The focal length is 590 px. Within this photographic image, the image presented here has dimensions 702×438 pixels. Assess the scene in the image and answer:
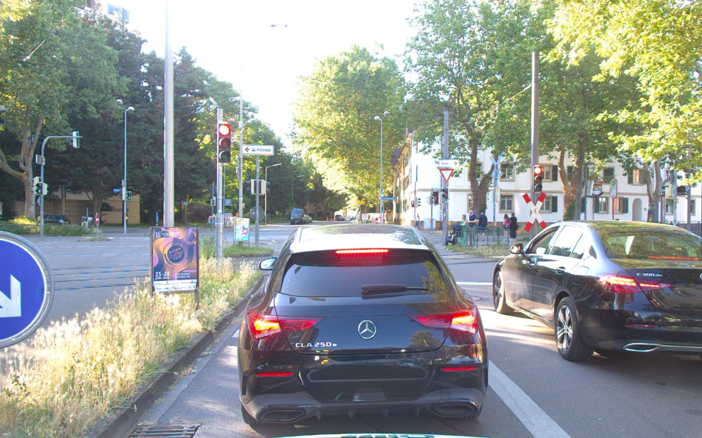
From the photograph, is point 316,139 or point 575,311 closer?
point 575,311

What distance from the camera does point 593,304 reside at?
19.0ft

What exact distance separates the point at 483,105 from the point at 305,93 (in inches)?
1086

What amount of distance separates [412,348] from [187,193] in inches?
2378

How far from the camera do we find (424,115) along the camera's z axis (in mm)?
48656

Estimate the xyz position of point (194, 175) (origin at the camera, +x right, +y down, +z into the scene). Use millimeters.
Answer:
(-16418, -3833, 59810)

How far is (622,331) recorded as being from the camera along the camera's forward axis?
5427 mm

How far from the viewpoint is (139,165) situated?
59.7 meters

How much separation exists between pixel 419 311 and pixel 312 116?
6253 centimetres

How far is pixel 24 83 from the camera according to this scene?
117 feet

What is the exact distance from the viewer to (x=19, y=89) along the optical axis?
3532 centimetres

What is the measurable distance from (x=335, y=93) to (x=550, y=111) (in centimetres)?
3133

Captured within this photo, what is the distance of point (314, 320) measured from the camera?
3.64m

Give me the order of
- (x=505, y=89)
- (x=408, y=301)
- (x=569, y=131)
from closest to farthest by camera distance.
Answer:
(x=408, y=301), (x=505, y=89), (x=569, y=131)

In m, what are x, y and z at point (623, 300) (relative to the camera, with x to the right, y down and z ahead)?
(2.44, 0.74, 5.39)

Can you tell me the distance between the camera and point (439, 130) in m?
50.4

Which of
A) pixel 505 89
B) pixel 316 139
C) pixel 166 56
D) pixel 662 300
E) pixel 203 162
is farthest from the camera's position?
pixel 316 139

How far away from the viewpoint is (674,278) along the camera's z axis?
17.1 feet

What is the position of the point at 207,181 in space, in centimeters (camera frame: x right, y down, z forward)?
(-1587, -342, 6294)

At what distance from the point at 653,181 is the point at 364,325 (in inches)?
2654

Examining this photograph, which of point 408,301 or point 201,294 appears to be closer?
point 408,301

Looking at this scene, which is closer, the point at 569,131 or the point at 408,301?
the point at 408,301

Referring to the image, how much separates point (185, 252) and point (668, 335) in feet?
19.8
